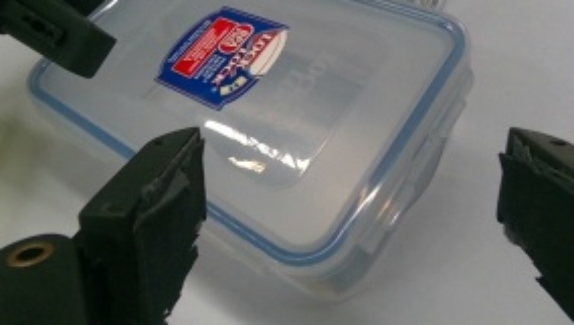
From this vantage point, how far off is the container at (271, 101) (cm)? 17.5
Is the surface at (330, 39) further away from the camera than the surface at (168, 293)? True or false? True.
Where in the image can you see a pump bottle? Pump bottle not visible.
